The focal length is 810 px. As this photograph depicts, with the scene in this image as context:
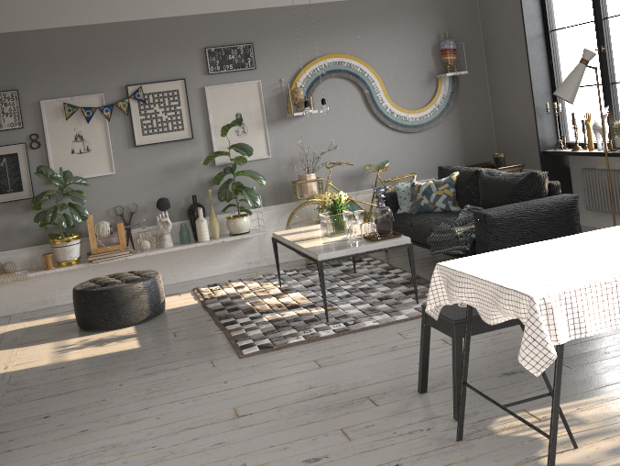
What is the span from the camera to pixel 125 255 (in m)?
7.78

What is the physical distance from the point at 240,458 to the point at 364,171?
4.96m

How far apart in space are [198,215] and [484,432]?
4.82 m

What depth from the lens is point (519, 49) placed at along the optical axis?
8150 millimetres

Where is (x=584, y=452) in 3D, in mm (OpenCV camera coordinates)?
(1119, 887, 3381)

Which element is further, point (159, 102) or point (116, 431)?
point (159, 102)

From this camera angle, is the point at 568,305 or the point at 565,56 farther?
the point at 565,56

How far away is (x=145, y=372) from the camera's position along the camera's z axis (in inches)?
211

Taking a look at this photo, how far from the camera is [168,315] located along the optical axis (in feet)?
22.6

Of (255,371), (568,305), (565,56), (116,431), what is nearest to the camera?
(568,305)

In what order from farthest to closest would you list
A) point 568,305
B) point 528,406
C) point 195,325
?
point 195,325 > point 528,406 > point 568,305

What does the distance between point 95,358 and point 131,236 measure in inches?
91.0

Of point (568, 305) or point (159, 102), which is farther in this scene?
point (159, 102)

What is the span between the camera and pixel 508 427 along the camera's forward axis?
3.72m

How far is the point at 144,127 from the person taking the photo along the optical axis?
7.96 metres

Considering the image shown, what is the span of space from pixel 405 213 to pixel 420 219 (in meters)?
0.48

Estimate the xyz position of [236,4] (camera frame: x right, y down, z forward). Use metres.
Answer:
(-0.75, -2.32, 8.09)

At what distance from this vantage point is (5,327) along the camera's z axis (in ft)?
23.9

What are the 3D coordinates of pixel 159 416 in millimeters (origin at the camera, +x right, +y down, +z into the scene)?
(-808, 977, 4550)

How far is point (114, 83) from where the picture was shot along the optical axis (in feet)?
25.8

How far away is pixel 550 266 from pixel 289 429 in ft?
5.19

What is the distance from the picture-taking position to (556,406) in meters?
2.95

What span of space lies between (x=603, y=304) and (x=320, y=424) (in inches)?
66.7
